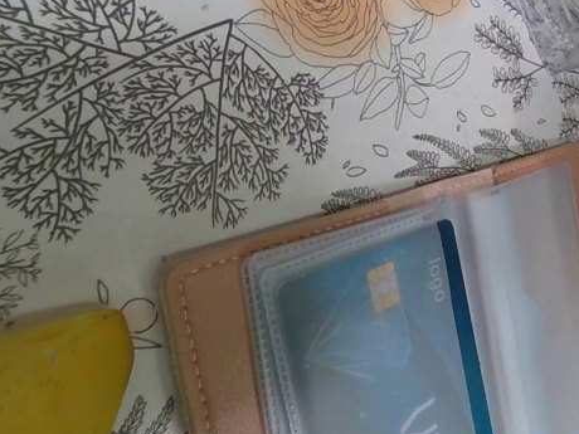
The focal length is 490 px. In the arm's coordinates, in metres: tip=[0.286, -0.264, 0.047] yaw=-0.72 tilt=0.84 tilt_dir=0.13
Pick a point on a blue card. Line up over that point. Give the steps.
Blue card: at (373, 342)
Where the gripper would land: (303, 308)
Gap right in the picture ≈ 0.021 m
Gap up in the picture ≈ -0.011 m
Picture right, in the arm's axes = (cos(yaw), sin(yaw)) = (cos(-0.72), sin(-0.72)) = (0.752, -0.659)
Picture up, in the arm's axes = (-sin(yaw), cos(yaw)) = (0.659, 0.752)
Move = gap right × picture right + gap up × picture up = 0.021 × (0.752, -0.659) + (-0.011) × (0.659, 0.752) = (0.009, -0.022) m
Goal = tip + move = (0.286, -0.264) + (0.009, -0.022) = (0.295, -0.286) m
Distance to move = √(0.009² + (-0.022)²) = 0.024 m
Lined up already (within 0.02 m)? 0.024 ≥ 0.02, so no
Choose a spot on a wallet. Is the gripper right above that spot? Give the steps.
Wallet: at (208, 350)
Where the gripper would land: (303, 308)
Gap right in the picture ≈ -0.022 m
Gap up in the picture ≈ -0.007 m
Picture right, in the arm's axes = (cos(yaw), sin(yaw)) = (cos(-0.72), sin(-0.72)) = (0.752, -0.659)
Picture up, in the arm's axes = (-sin(yaw), cos(yaw)) = (0.659, 0.752)
Move = gap right × picture right + gap up × picture up = -0.022 × (0.752, -0.659) + (-0.007) × (0.659, 0.752) = (-0.021, 0.009) m
Goal = tip + move = (0.286, -0.264) + (-0.021, 0.009) = (0.265, -0.255) m
Distance to move = √((-0.021)² + 0.009²) = 0.023 m
Lined up (within 0.02 m)? 0.023 ≥ 0.02, so no
